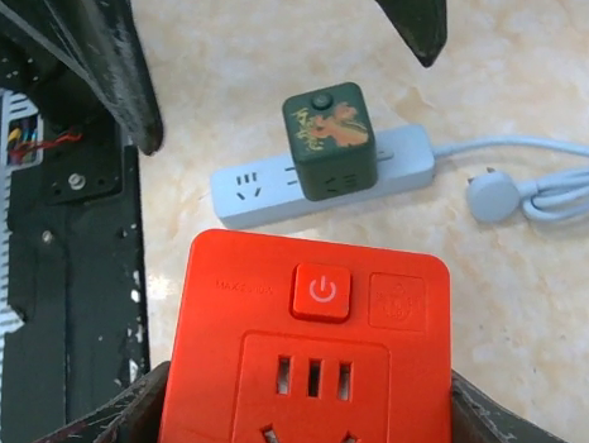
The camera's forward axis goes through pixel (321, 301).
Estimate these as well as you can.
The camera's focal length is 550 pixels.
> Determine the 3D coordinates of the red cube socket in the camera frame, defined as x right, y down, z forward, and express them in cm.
-0.3, 2.3, 10.9
